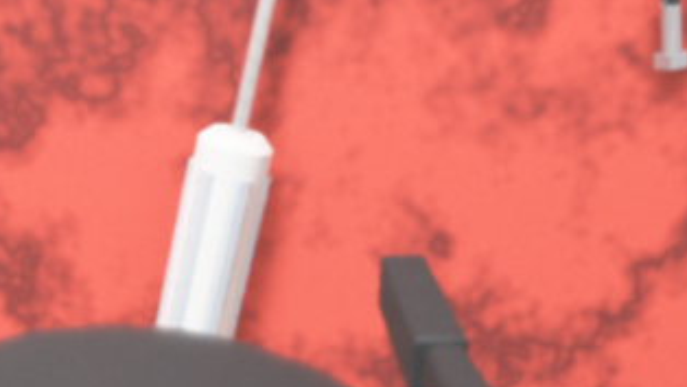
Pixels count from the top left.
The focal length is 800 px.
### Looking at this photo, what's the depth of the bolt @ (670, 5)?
22.2 cm

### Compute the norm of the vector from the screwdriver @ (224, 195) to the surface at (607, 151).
10.9 cm

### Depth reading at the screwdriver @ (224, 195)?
20.6 cm

